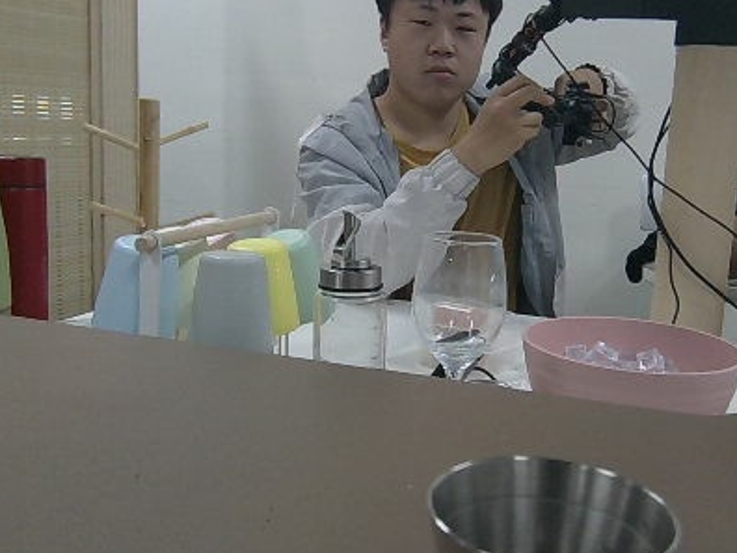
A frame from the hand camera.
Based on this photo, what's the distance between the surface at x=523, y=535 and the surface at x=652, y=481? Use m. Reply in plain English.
Estimated: 0.302 m.

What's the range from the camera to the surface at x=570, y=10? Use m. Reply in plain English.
It's roughly 1.124 m from the lens.

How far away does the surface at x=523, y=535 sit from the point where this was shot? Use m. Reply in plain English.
Approximately 0.181 m.

